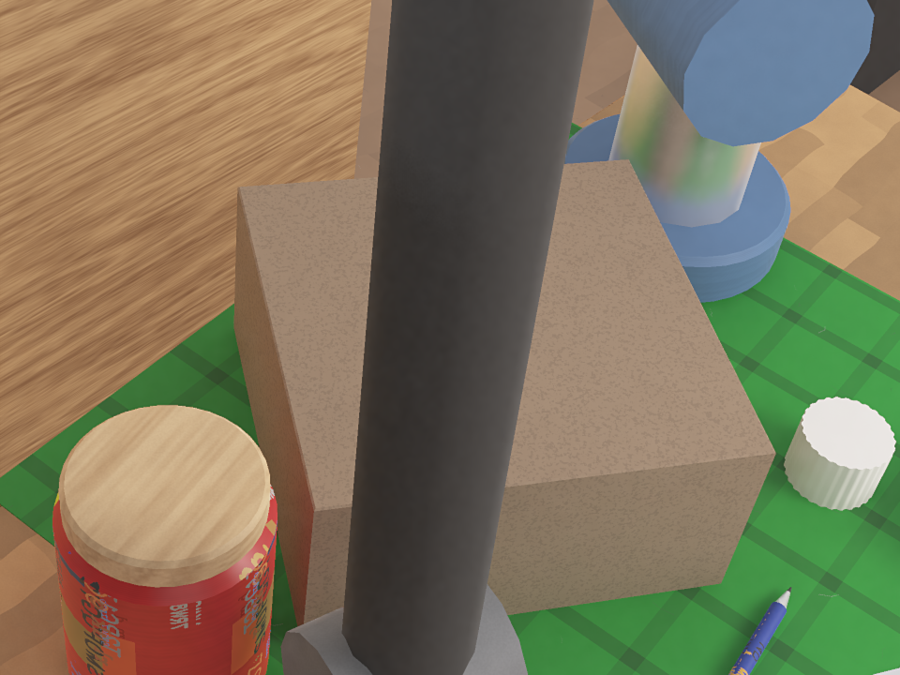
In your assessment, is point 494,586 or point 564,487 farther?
point 494,586

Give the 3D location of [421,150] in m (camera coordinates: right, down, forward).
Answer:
(-0.007, -0.044, 0.363)

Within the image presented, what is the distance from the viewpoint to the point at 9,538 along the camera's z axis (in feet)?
2.247

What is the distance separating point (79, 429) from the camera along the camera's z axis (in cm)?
73.2

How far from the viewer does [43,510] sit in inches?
27.42

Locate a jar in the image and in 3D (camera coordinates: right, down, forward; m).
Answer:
(166, 547), at (-0.100, 0.074, 0.543)

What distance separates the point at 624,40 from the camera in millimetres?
2130

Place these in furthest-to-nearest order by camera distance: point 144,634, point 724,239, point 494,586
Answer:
point 724,239 → point 494,586 → point 144,634

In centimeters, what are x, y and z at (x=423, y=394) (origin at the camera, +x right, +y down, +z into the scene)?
(-0.7, 1.5, 41.5)

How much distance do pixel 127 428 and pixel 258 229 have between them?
6.07 inches

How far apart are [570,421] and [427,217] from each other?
282 millimetres

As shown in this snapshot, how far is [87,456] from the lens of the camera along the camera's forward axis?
0.567m

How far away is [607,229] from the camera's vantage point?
2.400 ft

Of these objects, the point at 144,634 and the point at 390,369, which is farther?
the point at 144,634

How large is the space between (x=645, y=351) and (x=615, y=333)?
0.016 meters

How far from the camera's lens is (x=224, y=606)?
56.3cm

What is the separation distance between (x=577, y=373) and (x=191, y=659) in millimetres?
204

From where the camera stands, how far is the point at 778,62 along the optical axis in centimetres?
74.2
